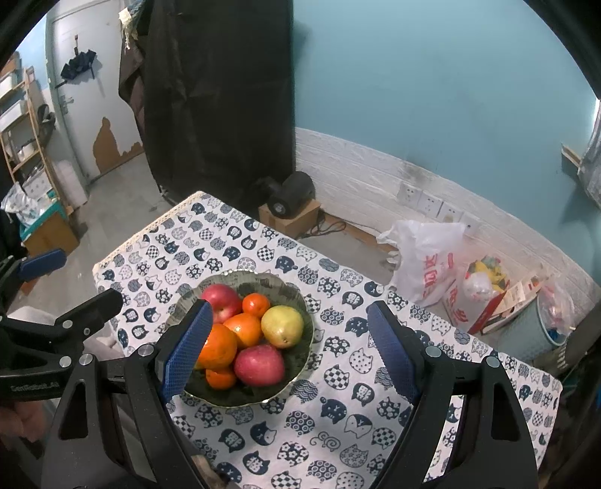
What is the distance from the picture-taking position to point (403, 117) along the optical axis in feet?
2.032

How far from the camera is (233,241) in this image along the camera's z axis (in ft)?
1.730

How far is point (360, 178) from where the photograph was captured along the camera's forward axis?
2.875ft

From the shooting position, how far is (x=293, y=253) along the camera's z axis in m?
0.475

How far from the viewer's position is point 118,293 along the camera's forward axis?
11.8cm

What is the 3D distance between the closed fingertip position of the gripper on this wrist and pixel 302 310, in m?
0.238

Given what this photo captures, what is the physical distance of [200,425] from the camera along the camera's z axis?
0.794ft

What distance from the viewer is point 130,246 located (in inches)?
19.75

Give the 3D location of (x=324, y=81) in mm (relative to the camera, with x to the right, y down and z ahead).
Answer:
(128, -607, 711)

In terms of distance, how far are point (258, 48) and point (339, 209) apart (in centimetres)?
76.5

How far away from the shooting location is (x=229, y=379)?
0.926ft

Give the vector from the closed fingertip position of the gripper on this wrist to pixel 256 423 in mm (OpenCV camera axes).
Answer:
(-49, 220, 126)

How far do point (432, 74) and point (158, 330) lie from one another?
955mm

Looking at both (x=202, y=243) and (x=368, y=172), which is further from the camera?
(x=368, y=172)

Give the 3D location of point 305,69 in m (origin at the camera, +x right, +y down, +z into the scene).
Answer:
(0.059, -0.680, 0.717)

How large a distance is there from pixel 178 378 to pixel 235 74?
2.602ft

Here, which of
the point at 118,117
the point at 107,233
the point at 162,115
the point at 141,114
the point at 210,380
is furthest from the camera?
the point at 118,117

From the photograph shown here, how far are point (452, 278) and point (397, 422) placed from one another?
2.080 feet

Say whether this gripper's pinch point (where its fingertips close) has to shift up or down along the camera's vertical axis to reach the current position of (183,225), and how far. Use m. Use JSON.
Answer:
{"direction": "up", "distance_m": 0.083}

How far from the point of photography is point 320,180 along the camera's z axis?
1.018m

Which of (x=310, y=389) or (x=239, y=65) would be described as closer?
(x=310, y=389)

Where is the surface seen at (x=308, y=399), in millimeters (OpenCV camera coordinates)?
(25, 219, 272)

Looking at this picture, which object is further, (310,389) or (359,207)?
(359,207)

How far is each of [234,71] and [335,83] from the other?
364 mm

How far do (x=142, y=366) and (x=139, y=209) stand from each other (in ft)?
5.208

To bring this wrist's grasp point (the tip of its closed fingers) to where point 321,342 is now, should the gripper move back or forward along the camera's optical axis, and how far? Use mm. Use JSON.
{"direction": "forward", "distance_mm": 218}

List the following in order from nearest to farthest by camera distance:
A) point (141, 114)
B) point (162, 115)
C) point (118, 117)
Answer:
point (162, 115)
point (141, 114)
point (118, 117)
